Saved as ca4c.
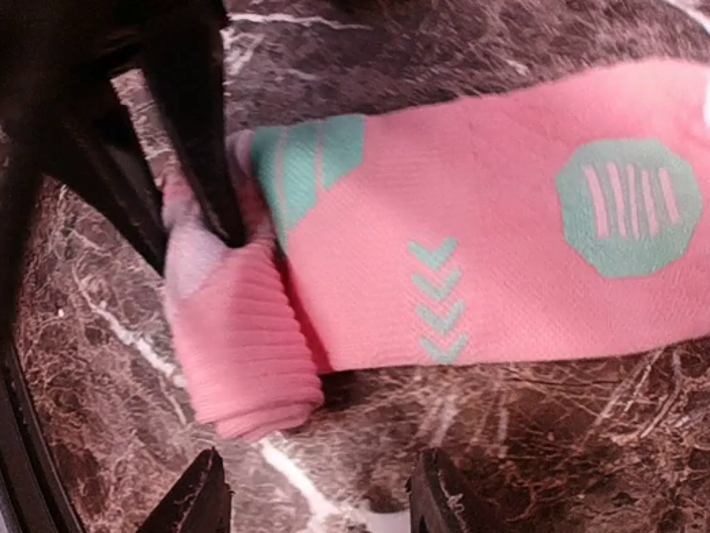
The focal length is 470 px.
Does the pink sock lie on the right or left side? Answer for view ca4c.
right

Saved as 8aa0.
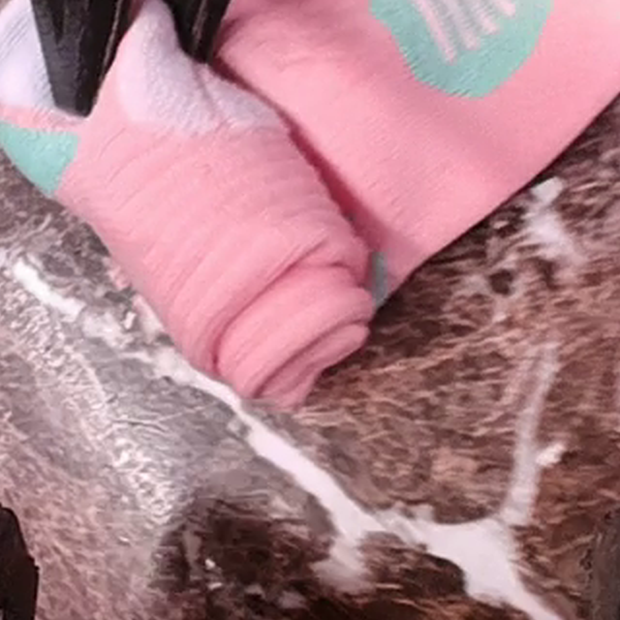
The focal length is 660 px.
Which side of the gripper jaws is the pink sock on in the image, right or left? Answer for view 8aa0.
left

